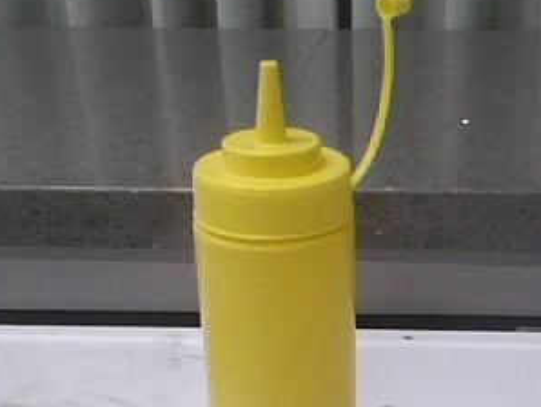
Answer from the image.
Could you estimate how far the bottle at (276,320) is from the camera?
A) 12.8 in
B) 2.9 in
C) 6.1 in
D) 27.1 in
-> A) 12.8 in
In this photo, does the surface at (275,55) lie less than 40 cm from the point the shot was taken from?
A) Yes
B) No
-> B) No
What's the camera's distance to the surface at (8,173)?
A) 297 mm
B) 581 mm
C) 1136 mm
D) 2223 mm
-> B) 581 mm
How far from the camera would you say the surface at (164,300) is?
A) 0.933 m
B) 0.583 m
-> B) 0.583 m
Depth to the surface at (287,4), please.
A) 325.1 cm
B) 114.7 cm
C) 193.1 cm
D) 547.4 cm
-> B) 114.7 cm
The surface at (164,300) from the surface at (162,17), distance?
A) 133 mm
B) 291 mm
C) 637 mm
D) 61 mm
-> C) 637 mm
